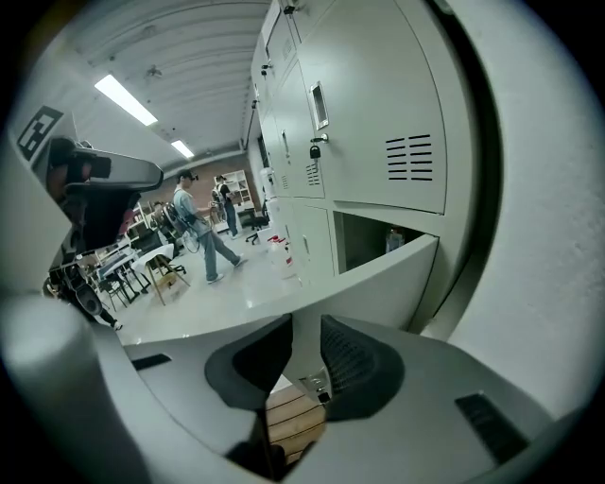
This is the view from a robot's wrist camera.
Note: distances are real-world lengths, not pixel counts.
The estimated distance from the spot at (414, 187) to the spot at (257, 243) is 353.4 cm.
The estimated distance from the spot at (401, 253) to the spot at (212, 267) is 253.3 cm.
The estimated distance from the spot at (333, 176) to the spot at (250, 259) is 265.9 cm.
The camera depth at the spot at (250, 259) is 268.0 cm.
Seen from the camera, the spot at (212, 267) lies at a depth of 207.0 cm.
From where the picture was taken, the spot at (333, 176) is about 31.8 cm away.
